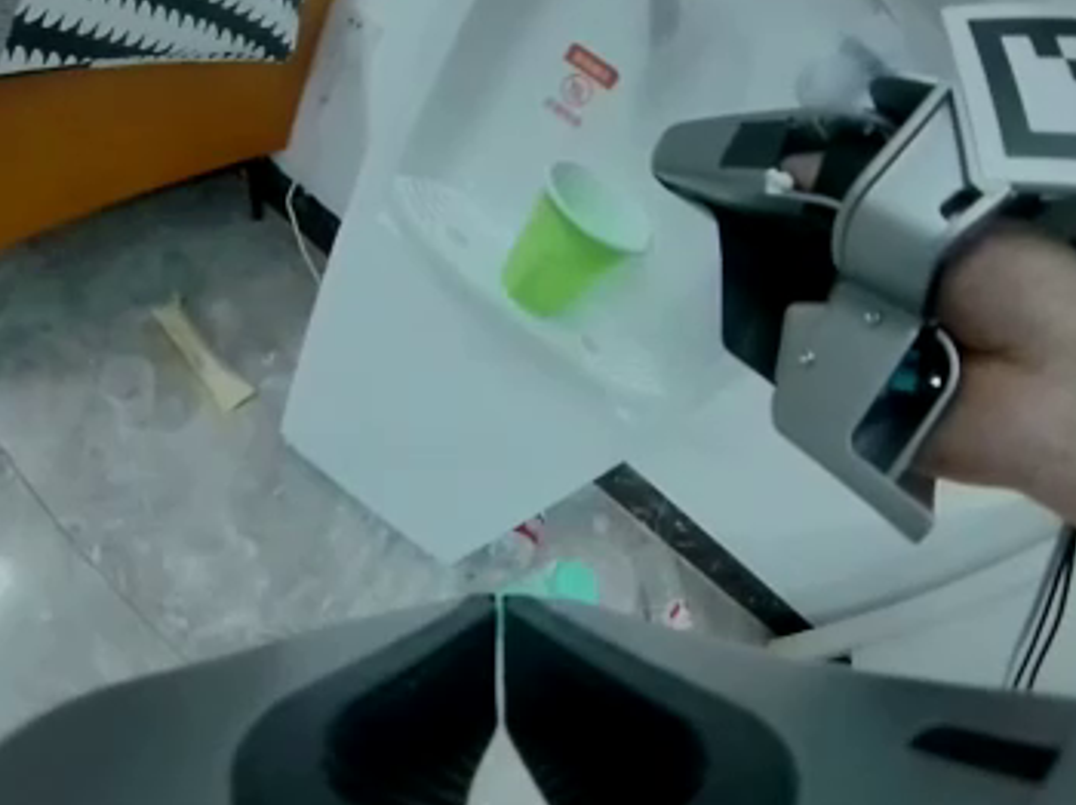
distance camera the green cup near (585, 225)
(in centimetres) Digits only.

22

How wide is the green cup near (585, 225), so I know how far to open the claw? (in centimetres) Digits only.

5

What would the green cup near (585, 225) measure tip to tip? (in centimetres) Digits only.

9

